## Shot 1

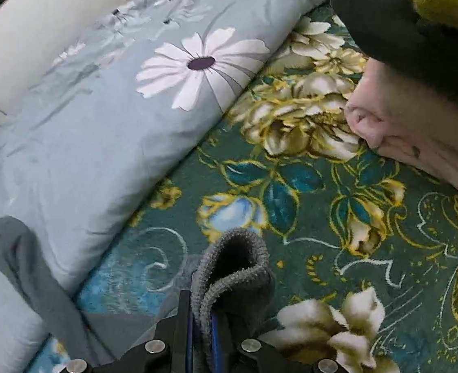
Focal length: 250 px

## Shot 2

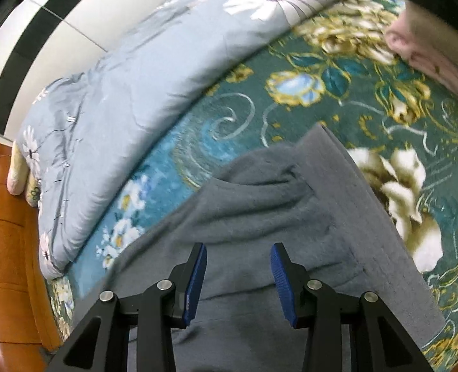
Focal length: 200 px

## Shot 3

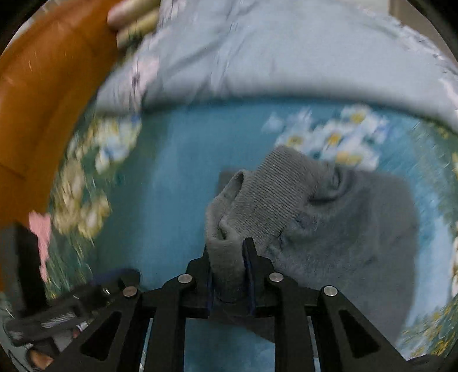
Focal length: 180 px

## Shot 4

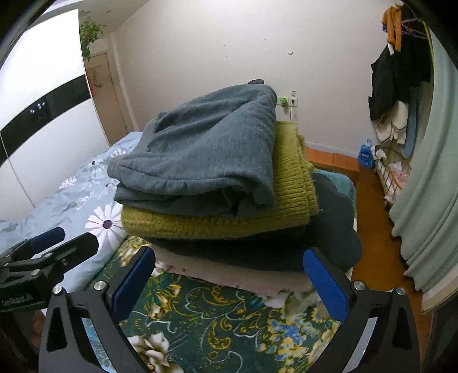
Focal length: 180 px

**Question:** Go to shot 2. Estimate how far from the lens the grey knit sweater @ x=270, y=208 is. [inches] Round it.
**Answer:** 7 inches

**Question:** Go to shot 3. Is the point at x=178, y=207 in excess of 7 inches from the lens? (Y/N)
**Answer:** Y

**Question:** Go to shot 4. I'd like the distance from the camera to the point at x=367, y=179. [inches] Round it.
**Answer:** 46 inches

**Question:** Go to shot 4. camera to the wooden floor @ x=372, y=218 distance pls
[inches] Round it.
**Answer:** 36 inches

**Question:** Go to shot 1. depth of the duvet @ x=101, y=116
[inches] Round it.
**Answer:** 16 inches

